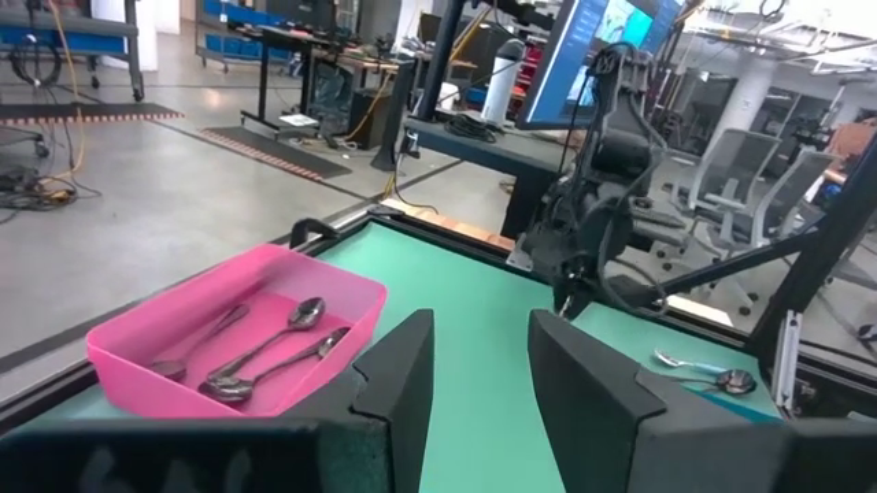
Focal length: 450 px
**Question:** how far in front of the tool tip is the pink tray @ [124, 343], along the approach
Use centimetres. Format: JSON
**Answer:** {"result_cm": 26.0}

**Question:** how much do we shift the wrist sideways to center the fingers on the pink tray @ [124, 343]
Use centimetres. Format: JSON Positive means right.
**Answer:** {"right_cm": -31.0}

